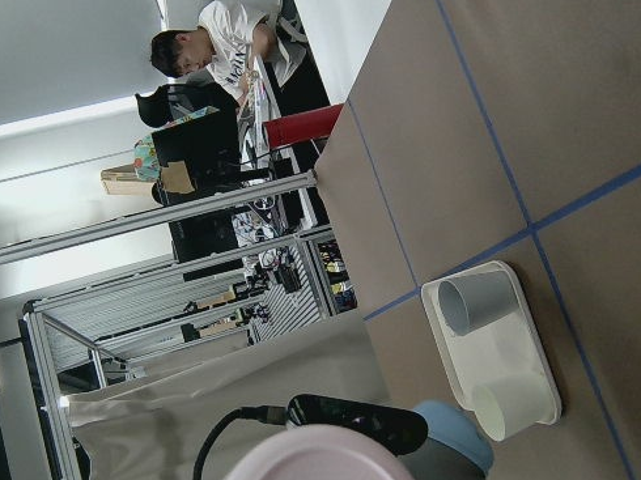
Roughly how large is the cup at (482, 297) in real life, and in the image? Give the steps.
Actual size ~ 9.5 cm
Endpoints: (442, 311), (513, 288)
Size in pixels = sqrt((513 - 442)**2 + (311 - 288)**2) = 75 px
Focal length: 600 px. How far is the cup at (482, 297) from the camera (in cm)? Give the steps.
Distance from the camera = focal length * actual size / size in pixels = 600 * 9.5 / 75 = 76.0 cm
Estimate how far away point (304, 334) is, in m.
2.03
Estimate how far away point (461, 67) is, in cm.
77.0
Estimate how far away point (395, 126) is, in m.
1.01
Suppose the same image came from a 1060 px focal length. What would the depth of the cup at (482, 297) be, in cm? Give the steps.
Distance from the camera = focal length * actual size / size in pixels = 1060 * 9.5 / 75 = 134.3 cm
